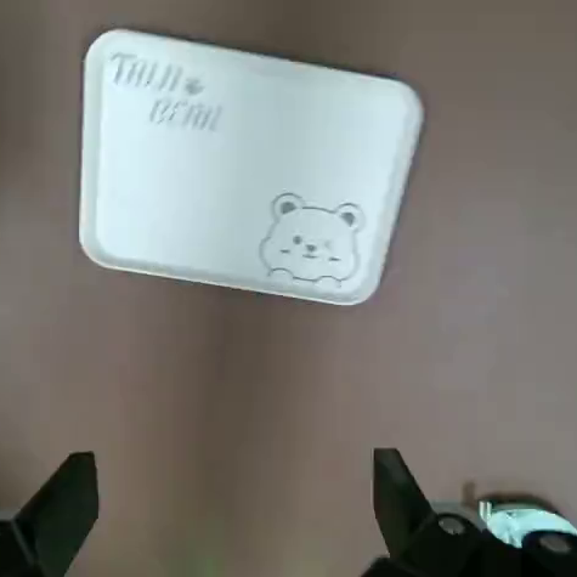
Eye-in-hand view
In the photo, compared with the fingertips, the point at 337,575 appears lower.
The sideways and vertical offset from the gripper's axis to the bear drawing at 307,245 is 0.05 m to the right and 0.06 m up.
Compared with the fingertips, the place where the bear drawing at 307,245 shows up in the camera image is higher.
